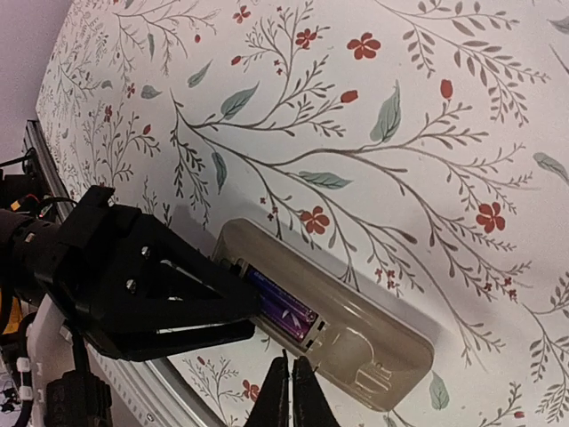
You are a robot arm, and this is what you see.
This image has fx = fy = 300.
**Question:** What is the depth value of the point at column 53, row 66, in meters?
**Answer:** 0.381 m

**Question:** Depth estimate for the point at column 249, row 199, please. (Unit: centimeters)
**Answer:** 17.8 cm

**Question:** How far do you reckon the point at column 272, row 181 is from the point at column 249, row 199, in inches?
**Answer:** 0.7 in

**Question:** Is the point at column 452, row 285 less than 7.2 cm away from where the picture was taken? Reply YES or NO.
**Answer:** NO

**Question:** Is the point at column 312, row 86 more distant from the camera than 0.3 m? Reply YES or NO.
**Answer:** NO

